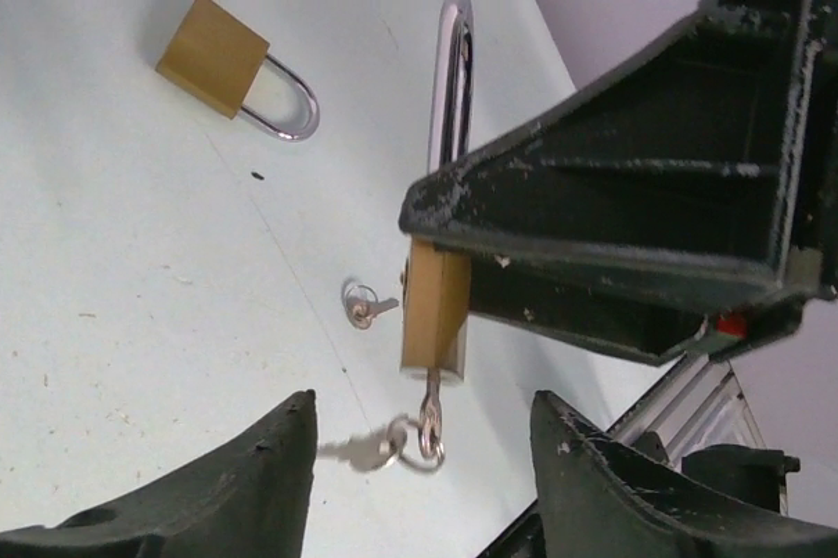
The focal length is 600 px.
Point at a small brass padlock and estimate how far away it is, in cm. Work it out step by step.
Location: (215, 56)
Opposite edges: (178, 32), (318, 121)
Size in the image = √((318 - 178)² + (121 - 32)²) = 166 px
Physical size ≈ 9.9 cm
Depth = focal length · physical size / size in the image = 600 · 9.9 / 166 = 35.8 cm
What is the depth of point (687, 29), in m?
0.132
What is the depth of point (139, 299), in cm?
31.5
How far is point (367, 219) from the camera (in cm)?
42.5
